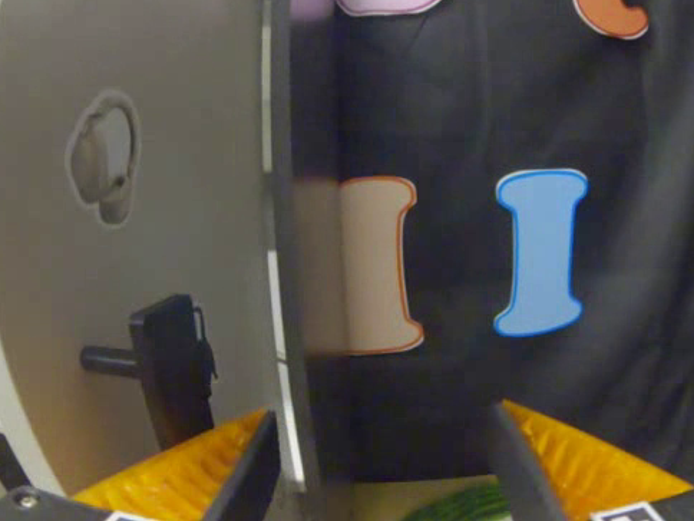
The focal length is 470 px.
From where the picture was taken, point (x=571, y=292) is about 69 centimetres away.
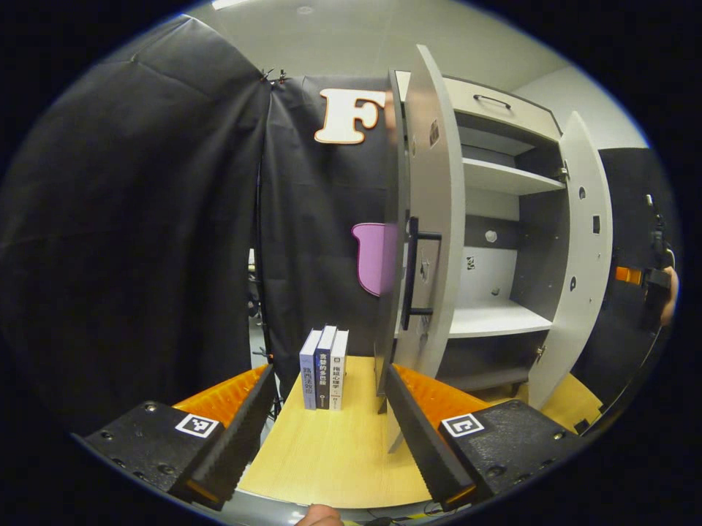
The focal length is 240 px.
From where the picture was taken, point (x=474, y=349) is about 72 centimetres away.
